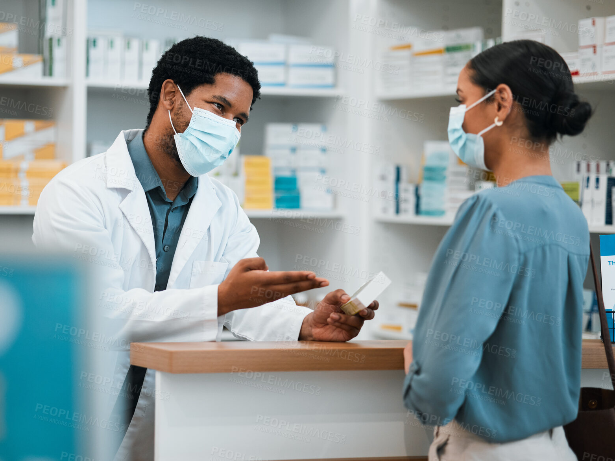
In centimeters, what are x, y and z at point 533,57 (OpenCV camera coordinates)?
(39, -30, 110)

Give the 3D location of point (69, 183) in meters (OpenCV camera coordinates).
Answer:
(-0.61, -0.12, 1.64)

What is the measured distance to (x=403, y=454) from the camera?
1.32 m

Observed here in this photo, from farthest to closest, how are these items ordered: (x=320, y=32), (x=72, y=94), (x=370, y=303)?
(x=320, y=32), (x=72, y=94), (x=370, y=303)

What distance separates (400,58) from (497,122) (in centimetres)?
198

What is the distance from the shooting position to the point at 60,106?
2.92 m

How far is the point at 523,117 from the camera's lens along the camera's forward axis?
110cm

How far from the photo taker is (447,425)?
1075mm

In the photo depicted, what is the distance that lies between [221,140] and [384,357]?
2.97 ft

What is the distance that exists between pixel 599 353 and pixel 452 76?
180 cm

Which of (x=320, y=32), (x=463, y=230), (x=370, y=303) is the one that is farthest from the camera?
(x=320, y=32)

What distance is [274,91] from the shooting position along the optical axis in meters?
3.04

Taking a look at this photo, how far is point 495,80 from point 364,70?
79.5 inches

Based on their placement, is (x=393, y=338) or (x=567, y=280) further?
(x=393, y=338)

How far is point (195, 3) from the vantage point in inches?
134

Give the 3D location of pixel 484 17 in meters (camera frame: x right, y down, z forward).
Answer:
(0.87, -1.05, 3.15)

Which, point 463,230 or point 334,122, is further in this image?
point 334,122

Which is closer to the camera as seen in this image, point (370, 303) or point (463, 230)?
point (463, 230)

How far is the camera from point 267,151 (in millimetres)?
3128

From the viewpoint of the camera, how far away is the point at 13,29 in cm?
274

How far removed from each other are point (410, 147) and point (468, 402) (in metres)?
2.27

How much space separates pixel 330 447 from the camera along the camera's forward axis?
127 cm

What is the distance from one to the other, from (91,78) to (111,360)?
2.40 metres
